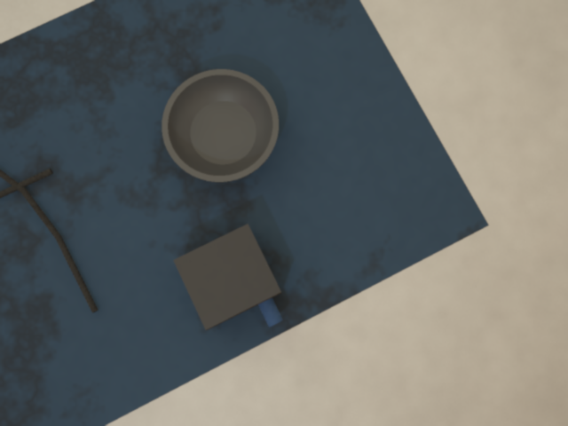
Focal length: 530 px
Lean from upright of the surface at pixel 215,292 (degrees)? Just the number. 90
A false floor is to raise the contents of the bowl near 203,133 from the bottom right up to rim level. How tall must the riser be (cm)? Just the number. 2.0
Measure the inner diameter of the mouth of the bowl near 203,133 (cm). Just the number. 8.3
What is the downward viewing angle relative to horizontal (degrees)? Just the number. 81
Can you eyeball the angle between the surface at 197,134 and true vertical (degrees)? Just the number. 90
